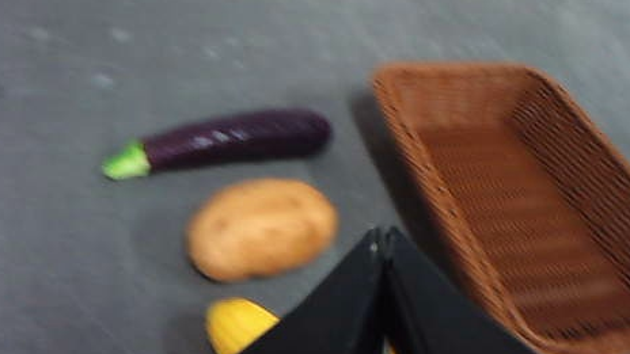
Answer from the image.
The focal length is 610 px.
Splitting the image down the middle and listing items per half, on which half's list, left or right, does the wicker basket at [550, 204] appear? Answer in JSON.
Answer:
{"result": "right"}
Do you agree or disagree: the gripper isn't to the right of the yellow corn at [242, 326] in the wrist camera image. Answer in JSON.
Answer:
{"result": "disagree"}
